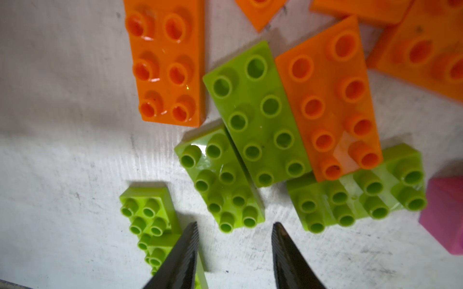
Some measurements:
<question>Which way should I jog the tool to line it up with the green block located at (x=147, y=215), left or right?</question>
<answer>left</answer>
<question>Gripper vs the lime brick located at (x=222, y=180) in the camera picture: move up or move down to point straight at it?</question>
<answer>up</answer>
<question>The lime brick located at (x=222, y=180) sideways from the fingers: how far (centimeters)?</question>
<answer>left 0.6</answer>
